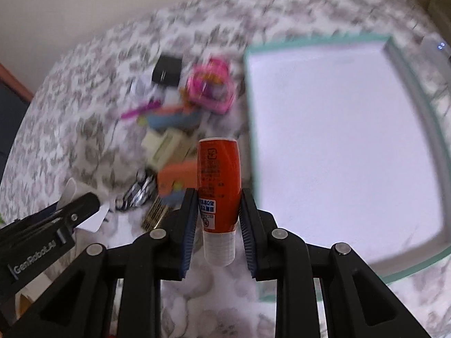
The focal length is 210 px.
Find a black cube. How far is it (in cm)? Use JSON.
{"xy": [166, 70], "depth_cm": 29.3}
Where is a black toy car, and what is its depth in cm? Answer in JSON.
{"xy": [138, 192], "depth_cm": 22.5}
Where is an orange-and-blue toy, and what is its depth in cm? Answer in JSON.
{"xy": [174, 180], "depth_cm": 20.8}
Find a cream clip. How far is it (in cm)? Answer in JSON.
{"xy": [166, 149], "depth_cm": 23.8}
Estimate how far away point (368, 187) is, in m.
0.170
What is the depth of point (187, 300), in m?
0.178
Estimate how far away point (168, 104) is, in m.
0.309
